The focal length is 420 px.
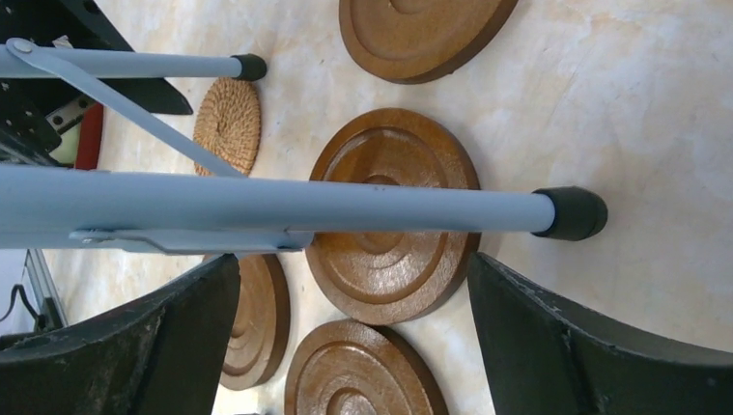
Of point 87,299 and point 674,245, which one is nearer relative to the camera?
point 674,245

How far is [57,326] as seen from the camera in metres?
0.615

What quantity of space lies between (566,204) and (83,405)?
140 millimetres

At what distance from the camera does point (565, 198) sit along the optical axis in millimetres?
143

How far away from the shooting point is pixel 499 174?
182 millimetres

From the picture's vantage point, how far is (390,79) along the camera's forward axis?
215mm

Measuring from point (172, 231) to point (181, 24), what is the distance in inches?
15.89

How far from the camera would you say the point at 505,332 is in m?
0.113

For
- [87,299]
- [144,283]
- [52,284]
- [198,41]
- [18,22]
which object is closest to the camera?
[18,22]

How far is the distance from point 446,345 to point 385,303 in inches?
1.35

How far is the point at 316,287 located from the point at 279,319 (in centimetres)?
3.5

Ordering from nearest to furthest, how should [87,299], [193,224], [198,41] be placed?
[193,224] < [198,41] < [87,299]

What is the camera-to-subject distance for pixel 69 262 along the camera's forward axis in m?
0.626

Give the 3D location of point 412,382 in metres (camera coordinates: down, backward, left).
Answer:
(0.081, -0.192, -0.021)

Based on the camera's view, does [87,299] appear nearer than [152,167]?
No

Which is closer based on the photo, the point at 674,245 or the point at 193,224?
the point at 193,224

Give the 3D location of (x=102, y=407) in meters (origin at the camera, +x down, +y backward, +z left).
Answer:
(0.033, -0.068, 0.043)

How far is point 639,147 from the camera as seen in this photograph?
148 mm

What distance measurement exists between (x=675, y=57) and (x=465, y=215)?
97 millimetres

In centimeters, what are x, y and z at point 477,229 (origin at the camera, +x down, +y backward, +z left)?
(0.7, -12.9, -3.4)

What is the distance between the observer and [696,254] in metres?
0.135

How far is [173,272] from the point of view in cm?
38.5
